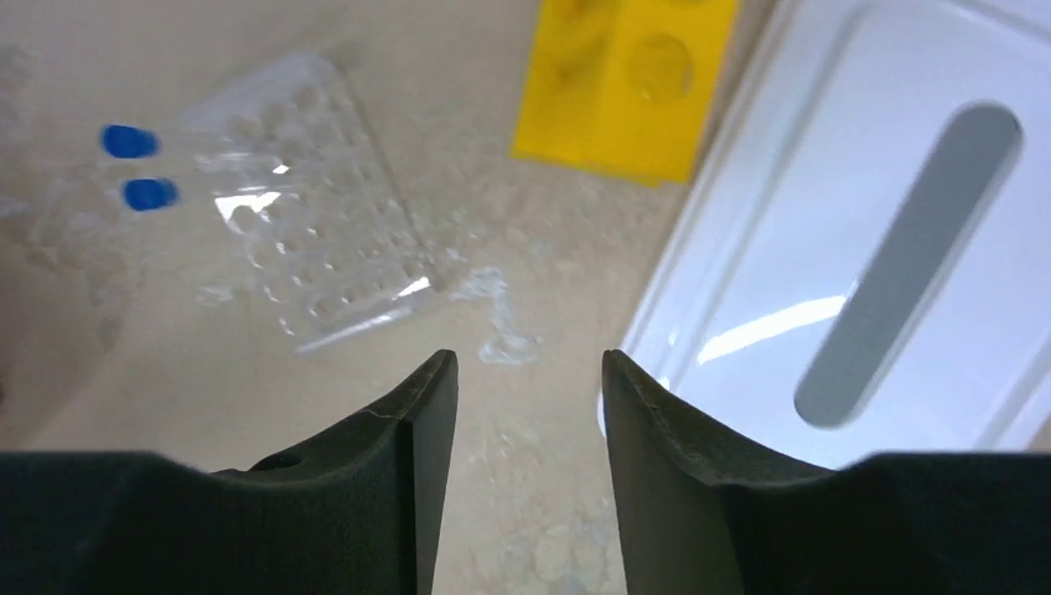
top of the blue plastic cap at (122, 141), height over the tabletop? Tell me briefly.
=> The top of the blue plastic cap at (122, 141) is 87 mm above the tabletop.
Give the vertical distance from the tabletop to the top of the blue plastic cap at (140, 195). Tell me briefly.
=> The top of the blue plastic cap at (140, 195) is 88 mm above the tabletop.
